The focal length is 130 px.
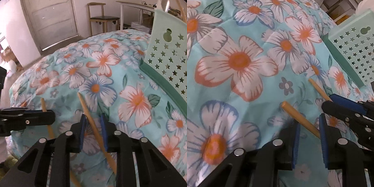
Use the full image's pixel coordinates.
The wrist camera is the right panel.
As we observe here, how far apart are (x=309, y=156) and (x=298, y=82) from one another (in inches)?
3.14

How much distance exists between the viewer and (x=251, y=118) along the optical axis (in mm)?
91

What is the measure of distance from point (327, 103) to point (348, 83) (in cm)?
15.0

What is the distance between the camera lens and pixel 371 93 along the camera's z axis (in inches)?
13.83

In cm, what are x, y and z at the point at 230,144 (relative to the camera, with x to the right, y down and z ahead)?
(-3.5, 3.3, 7.6)

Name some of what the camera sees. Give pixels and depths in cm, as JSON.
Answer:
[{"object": "floral quilt", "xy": [230, 55], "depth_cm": 9.9}, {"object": "mint rack", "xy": [368, 53], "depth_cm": 23.2}]

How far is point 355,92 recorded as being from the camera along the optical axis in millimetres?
259

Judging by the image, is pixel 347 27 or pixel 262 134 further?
pixel 347 27

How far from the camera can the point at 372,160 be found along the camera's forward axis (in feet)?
0.183

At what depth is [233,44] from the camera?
0.342ft

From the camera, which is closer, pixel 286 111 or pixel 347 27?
pixel 286 111

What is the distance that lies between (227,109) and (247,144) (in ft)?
0.090

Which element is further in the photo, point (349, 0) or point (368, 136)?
point (349, 0)

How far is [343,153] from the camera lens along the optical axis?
0.219ft

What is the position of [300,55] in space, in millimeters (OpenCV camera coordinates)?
(26, -51, 165)

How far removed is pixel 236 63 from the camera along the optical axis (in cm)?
10.0

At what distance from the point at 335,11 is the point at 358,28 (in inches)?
75.79

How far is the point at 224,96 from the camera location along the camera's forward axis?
8.5 cm
